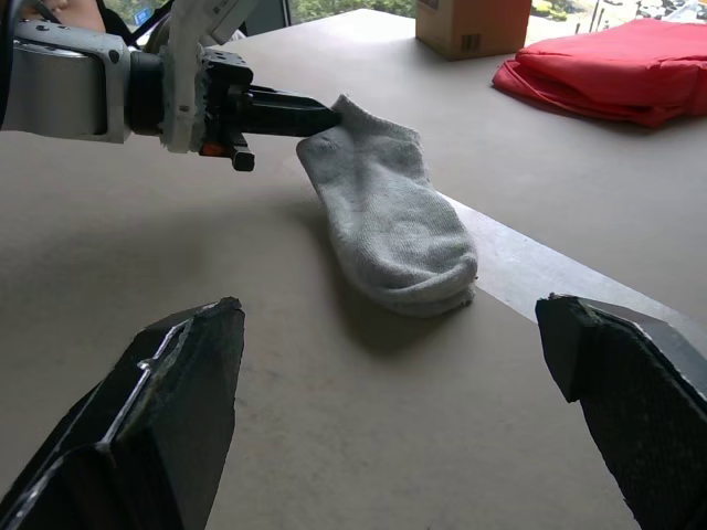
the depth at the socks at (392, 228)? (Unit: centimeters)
24.9 cm
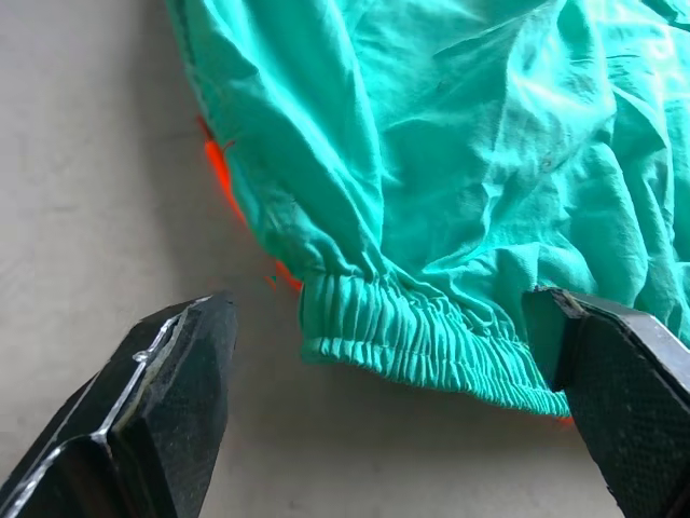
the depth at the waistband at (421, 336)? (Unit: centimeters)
11.1 cm
